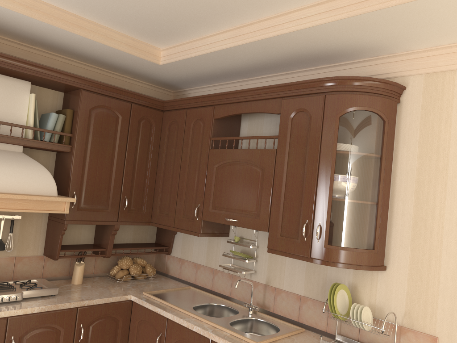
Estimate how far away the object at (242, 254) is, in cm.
280.7
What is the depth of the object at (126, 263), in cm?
319.6
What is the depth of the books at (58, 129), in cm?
281.1
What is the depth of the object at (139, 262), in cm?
330.8
